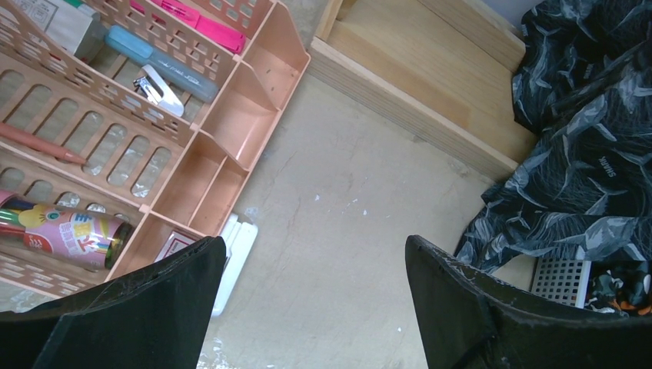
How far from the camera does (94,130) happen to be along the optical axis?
0.33m

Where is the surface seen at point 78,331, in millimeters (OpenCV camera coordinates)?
(-47, 27, 61)

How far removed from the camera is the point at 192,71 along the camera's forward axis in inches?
14.20

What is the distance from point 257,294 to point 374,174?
219mm

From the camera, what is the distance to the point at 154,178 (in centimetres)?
34.7

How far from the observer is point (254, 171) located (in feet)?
1.29

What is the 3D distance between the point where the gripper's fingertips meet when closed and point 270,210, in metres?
0.26

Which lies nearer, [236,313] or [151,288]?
[151,288]

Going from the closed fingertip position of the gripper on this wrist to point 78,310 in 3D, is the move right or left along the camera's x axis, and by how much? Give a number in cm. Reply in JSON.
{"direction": "left", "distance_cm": 4.5}

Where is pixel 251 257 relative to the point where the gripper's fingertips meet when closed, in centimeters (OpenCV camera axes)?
(-8.3, 5.5, 23.0)

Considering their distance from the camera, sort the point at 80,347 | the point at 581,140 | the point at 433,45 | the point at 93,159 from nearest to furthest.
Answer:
the point at 80,347 → the point at 93,159 → the point at 581,140 → the point at 433,45

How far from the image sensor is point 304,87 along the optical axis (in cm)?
43.6

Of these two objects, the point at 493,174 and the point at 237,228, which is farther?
the point at 493,174

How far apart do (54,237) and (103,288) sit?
25.0 cm

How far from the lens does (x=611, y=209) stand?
0.41 m

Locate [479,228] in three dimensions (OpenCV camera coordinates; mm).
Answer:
(230, 64, 510)

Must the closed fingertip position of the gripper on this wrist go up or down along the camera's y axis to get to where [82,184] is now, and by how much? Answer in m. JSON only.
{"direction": "up", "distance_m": 0.028}

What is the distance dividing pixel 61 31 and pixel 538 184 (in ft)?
1.95

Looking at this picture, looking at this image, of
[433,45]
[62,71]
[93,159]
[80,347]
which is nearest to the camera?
[80,347]

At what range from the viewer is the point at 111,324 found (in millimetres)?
71

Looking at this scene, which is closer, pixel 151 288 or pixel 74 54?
pixel 151 288

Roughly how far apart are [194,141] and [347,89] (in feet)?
0.74

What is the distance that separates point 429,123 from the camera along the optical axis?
0.47 metres

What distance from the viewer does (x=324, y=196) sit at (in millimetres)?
427

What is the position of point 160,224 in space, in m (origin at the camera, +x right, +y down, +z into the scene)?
(-0.176, 0.038, 0.339)

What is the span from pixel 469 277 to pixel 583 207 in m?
0.44

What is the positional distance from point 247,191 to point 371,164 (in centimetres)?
17.6
